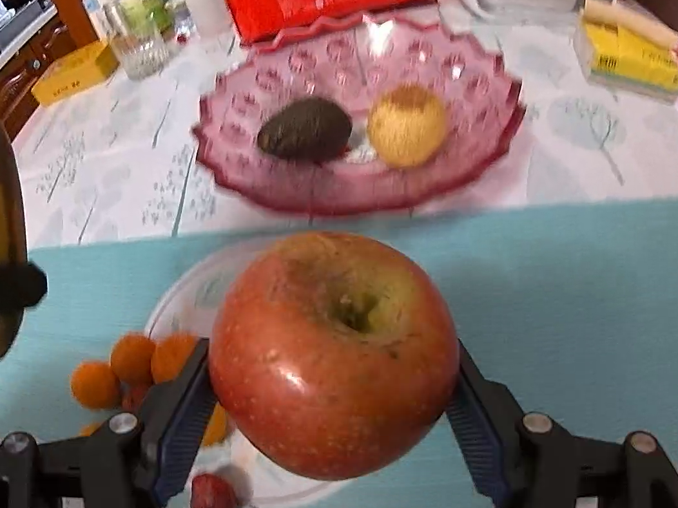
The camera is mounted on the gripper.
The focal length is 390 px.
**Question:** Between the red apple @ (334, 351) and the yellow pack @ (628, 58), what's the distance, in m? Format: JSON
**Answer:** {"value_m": 0.480}

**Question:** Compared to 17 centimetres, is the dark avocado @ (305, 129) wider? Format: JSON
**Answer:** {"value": false}

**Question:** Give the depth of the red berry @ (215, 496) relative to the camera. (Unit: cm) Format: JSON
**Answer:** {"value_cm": 19.1}

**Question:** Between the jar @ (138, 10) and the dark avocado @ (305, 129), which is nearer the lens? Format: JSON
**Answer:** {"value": "dark avocado"}

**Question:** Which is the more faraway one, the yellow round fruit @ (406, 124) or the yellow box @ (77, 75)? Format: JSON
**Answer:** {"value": "yellow box"}

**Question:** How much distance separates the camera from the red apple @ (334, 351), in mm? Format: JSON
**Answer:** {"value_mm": 77}

